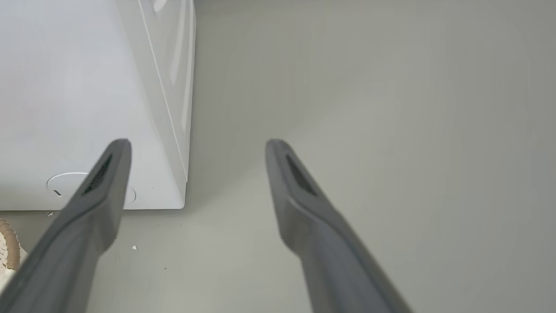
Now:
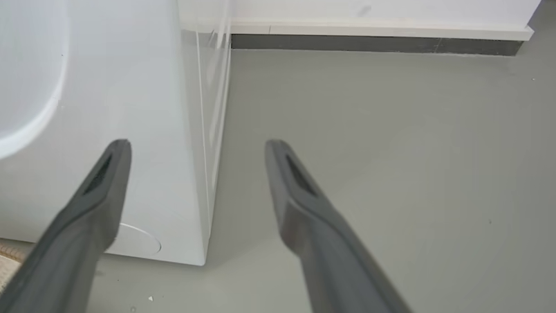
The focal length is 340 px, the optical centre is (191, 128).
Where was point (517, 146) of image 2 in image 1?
[486, 59]
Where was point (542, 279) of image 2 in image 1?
[516, 181]
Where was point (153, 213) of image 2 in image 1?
hidden
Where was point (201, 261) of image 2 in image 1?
[180, 204]
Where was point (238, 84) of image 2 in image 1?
[205, 31]
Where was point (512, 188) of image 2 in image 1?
[482, 99]
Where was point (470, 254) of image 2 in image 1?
[445, 166]
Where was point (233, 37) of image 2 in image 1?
out of view
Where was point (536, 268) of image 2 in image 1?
[510, 171]
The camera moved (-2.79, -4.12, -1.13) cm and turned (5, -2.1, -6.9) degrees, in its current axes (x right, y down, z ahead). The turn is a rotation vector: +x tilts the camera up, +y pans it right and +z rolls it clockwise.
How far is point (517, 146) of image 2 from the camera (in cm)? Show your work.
Match in image 1: (486, 59)
Lens distortion: too large to triangulate
Depth by eye ≈ 60.9 cm
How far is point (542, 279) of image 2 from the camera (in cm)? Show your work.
Match in image 1: (516, 181)
Lens distortion: too large to triangulate
Depth by eye ≈ 44.9 cm
